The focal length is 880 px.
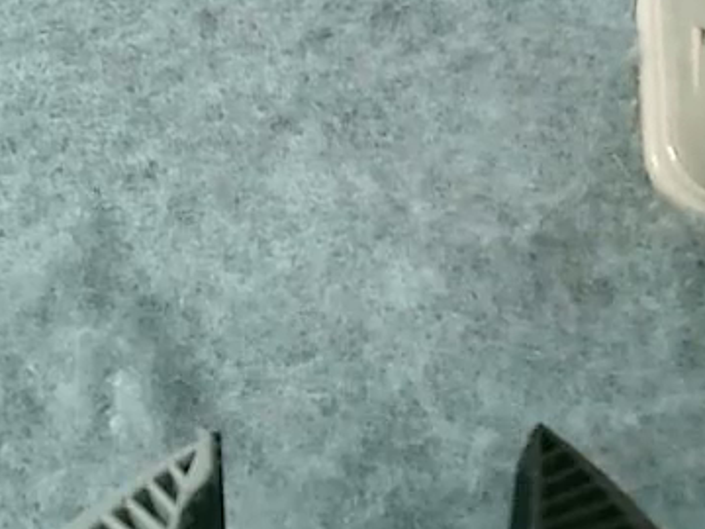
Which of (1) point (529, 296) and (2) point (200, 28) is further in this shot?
(2) point (200, 28)

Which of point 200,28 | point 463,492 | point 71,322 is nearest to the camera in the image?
point 463,492

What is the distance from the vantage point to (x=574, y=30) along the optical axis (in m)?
0.206

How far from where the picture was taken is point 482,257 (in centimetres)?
18.5

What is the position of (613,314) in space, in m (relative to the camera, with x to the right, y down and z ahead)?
(0.052, 0.010, 0.177)

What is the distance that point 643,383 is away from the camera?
171 millimetres

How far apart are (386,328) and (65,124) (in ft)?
0.308

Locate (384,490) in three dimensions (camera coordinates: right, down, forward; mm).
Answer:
(6, 43, 167)

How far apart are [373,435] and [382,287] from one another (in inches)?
1.24

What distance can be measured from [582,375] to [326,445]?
52 mm

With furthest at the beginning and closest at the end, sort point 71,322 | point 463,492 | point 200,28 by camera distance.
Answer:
1. point 200,28
2. point 71,322
3. point 463,492

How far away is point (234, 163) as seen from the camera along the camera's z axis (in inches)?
7.93

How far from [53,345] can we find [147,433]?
0.099 ft

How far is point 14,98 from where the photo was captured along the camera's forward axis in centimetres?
21.6

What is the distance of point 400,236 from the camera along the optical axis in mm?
189

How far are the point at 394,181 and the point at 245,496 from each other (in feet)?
0.244

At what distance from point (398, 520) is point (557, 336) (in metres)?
0.048

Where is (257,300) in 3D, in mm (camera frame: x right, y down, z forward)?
(-20, 8, 186)

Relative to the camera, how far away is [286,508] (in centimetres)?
16.8

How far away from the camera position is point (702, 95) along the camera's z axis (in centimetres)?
16.1

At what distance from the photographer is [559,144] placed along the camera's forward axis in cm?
19.4

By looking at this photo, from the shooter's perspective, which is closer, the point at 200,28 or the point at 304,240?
the point at 304,240

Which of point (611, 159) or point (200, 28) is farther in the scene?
point (200, 28)
